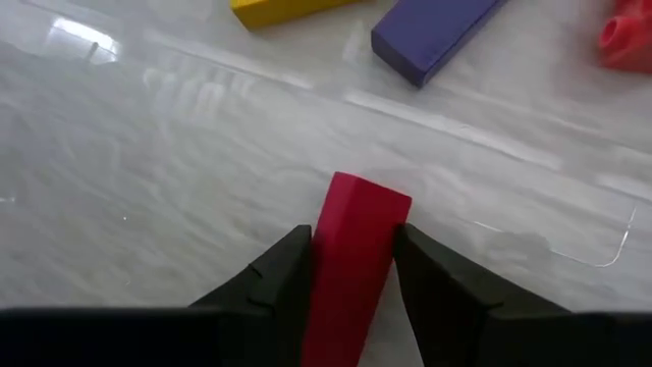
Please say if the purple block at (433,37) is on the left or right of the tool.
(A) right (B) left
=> A
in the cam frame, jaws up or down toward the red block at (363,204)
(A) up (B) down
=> A
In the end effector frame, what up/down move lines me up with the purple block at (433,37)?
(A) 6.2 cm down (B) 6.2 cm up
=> B
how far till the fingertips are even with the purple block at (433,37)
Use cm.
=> 1.4 cm
